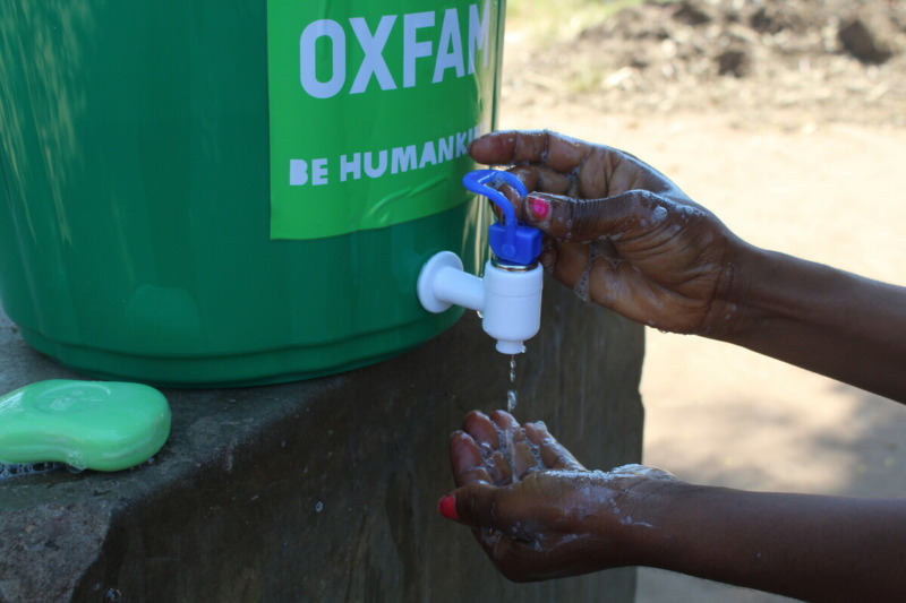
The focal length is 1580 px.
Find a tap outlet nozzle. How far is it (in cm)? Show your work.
Pixel: (487, 296)
Edge pixels: (421, 272), (540, 316)
Size in pixels = √((540 - 421)² + (316 - 272)²) = 127 px
Physical size ≈ 6.0 cm
Distance = focal length × physical size / size in pixels = 1580 × 6.0 / 127 = 74.6 cm
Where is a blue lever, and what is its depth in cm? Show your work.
Pixel: (511, 229)
Edge pixels: (484, 170), (527, 265)
Size in pixels = √((527 - 484)² + (265 - 170)²) = 104 px
Physical size ≈ 5.0 cm
Distance = focal length × physical size / size in pixels = 1580 × 5.0 / 104 = 76.0 cm
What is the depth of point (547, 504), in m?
0.778
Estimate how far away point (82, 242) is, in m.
0.727
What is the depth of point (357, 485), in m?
0.822
